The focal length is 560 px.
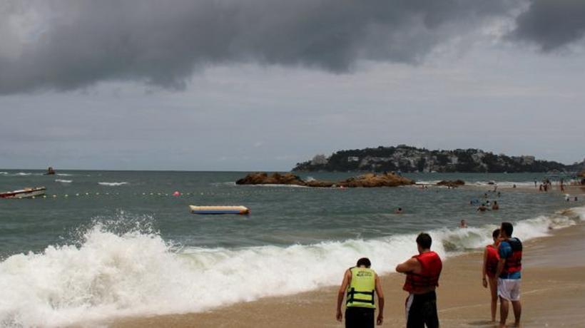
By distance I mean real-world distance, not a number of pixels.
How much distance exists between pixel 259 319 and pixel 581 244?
56.9ft

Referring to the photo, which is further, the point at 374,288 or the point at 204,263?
the point at 204,263

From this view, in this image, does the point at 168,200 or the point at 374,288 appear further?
the point at 168,200

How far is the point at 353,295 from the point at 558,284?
8.72 metres

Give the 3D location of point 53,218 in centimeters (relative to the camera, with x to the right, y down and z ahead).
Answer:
(-1563, 356, 3638)

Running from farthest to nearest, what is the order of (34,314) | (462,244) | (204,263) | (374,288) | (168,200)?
(168,200) → (462,244) → (204,263) → (34,314) → (374,288)

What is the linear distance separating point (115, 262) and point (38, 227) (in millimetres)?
19884

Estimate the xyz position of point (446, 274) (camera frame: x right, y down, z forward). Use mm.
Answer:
(4438, 3202, 16078)

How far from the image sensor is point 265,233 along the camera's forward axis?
91.6 feet

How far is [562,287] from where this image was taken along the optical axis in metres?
13.2

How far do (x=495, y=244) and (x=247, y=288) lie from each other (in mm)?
6211

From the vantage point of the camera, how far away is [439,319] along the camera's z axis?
10.2 metres

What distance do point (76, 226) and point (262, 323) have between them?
24440mm

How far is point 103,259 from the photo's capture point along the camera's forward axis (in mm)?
12734

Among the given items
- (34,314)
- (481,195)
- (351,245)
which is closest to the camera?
(34,314)

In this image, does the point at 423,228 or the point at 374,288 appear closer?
the point at 374,288

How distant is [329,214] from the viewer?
41062 mm

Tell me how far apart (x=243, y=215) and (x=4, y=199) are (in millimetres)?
29869

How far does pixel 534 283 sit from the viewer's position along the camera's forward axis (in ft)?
46.1

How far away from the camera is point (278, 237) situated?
26031 millimetres

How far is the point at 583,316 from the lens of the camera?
32.4 feet

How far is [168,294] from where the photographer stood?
490 inches

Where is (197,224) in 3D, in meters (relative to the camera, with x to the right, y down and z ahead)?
(-5.52, 3.56, 32.53)
